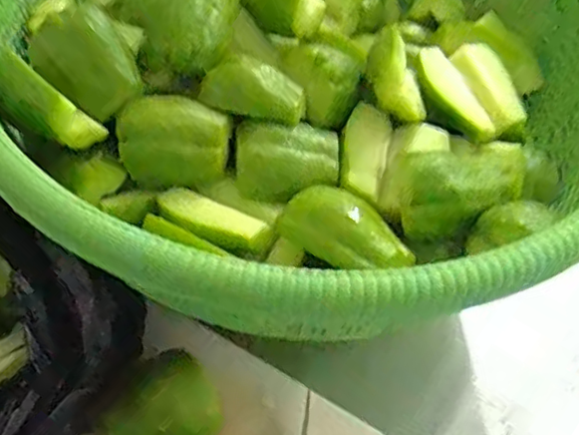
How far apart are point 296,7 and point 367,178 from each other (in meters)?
0.135

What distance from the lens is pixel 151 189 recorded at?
1.287 feet

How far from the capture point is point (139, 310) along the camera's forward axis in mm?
427

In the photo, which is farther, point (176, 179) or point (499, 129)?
point (499, 129)

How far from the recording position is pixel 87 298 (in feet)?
1.299

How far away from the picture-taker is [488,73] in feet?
1.453

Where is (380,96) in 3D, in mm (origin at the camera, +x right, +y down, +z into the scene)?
(59, -79, 400)

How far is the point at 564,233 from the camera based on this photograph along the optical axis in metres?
0.317

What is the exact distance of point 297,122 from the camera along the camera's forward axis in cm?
39.7

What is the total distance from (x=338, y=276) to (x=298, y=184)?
112 mm

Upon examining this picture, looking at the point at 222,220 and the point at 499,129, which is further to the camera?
the point at 499,129

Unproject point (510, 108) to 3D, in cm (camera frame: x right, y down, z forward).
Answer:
(15.6, -7.7, 43.6)

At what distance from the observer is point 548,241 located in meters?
0.313

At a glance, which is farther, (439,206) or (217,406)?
(217,406)

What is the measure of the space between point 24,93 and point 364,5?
1.022 feet

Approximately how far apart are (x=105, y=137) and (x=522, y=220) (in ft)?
0.848

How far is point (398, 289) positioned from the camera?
0.288 m

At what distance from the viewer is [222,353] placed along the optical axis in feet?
1.601

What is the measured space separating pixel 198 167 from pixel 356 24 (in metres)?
0.234

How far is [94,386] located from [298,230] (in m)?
0.168

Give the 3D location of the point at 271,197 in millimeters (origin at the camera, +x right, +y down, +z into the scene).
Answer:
(-11, -13, 390)
